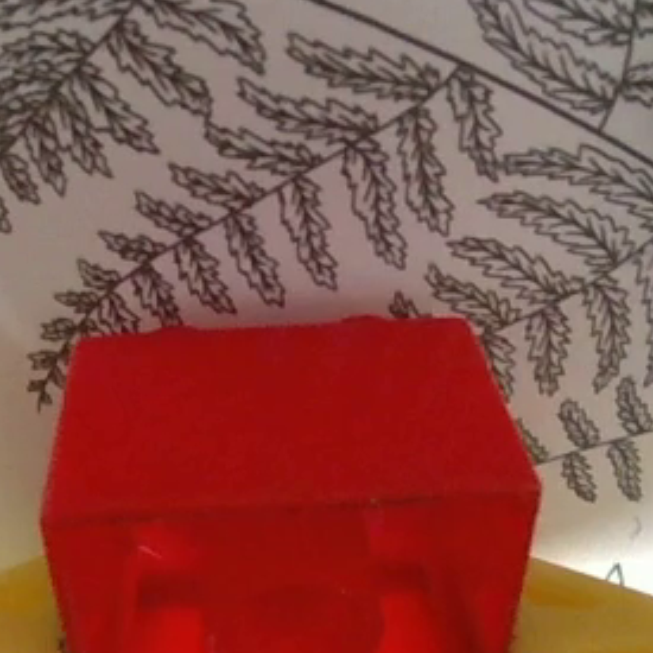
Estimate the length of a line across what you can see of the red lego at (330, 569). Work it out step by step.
Real size ≈ 3.3 cm
Edges: (51, 569), (523, 569)
Apparent size = 523 - 51 = 472 px
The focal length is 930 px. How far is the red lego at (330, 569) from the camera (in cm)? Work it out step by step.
Depth = focal length × real size / apparent size = 930 × 3.3 / 472 = 6.5 cm
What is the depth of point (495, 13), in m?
0.067
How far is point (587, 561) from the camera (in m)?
0.098
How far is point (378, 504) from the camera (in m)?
0.062
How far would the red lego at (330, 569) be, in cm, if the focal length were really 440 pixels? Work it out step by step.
Depth = focal length × real size / apparent size = 440 × 3.3 / 472 = 3.1 cm
